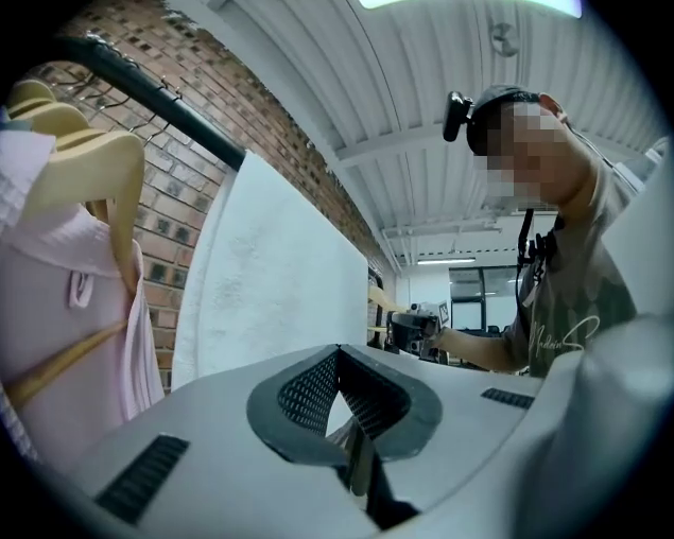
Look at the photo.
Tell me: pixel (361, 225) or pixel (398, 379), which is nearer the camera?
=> pixel (398, 379)
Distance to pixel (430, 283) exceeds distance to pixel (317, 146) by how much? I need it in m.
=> about 2.80 metres
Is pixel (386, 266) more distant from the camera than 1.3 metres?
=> yes
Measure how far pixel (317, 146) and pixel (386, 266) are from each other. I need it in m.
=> about 2.55 metres
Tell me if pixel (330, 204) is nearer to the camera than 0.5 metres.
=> no
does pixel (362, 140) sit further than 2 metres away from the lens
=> no
